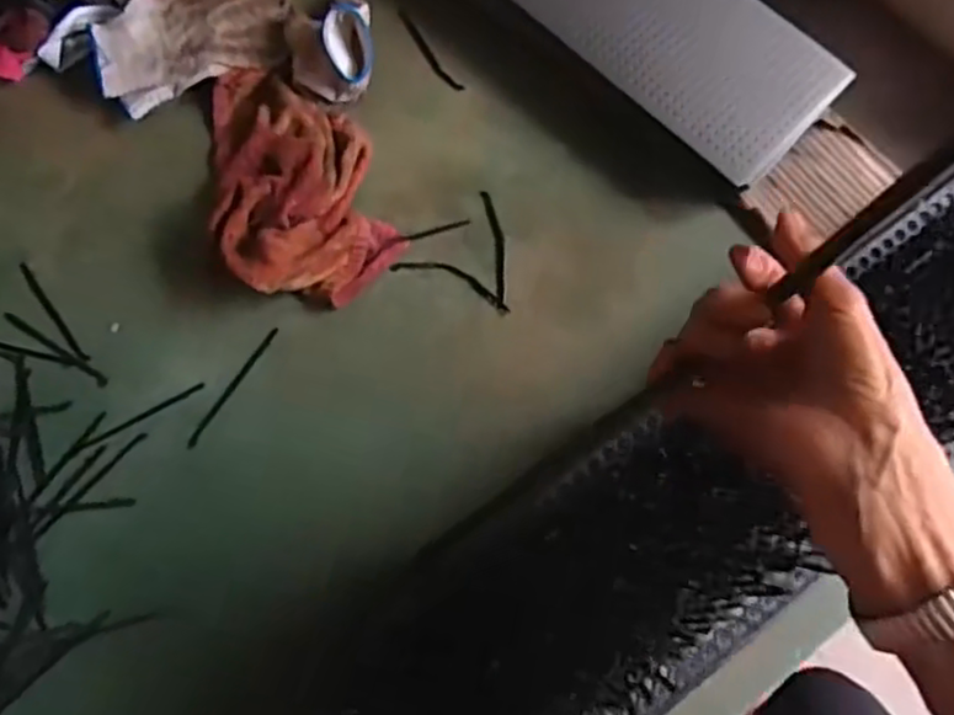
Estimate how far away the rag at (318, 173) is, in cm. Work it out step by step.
Endpoints: (270, 69), (270, 295)
Physical size ≈ 18.5 cm
Size in pixels = 295 - 69 = 226 px
Focal length ≈ 830 px
Depth = focal length × physical size / size in pixels = 830 × 18.5 / 226 = 67.9 cm
